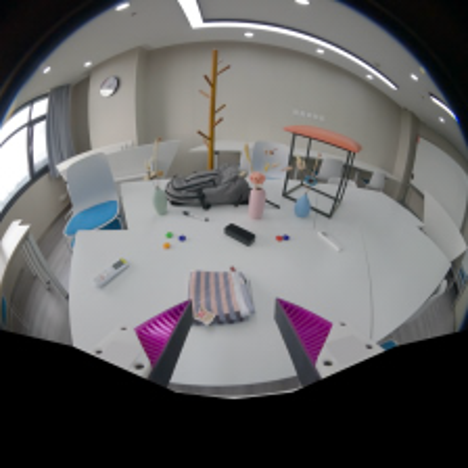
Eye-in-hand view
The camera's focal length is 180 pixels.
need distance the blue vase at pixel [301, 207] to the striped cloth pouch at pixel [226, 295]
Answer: 62.0 cm
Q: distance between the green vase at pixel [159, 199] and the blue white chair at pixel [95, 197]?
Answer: 74.3 cm
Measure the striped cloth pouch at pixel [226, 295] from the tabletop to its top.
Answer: 4.4 cm
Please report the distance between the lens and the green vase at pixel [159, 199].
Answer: 83.2 cm
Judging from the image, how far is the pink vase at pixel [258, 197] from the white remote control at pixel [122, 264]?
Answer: 64.3 cm
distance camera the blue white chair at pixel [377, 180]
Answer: 251.3 cm
